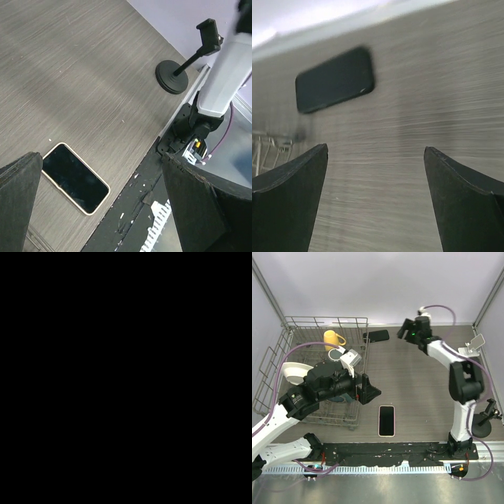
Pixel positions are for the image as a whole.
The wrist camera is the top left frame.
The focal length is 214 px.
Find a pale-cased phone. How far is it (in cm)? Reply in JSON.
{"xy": [76, 185], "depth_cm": 42.8}
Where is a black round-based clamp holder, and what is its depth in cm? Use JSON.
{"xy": [172, 76], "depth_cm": 62.8}
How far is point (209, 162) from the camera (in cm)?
59.3
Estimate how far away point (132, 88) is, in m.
0.57
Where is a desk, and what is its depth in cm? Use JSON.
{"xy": [40, 70], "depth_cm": 49.0}
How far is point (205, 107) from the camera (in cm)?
42.9
